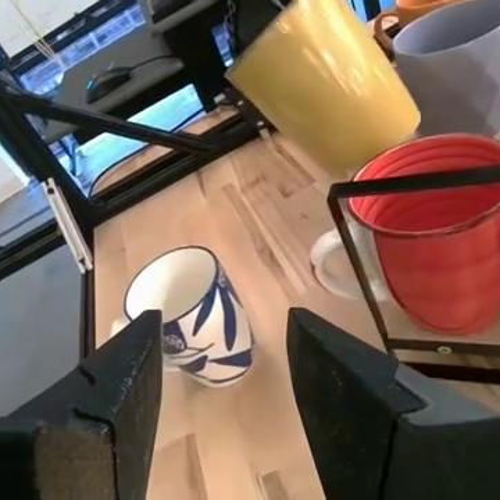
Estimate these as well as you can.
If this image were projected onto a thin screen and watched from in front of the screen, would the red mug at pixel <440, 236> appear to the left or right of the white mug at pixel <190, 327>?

right

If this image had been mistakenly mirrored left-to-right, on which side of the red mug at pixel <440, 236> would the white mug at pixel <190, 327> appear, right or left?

right

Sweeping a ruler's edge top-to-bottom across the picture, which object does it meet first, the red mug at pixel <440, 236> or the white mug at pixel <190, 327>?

the red mug

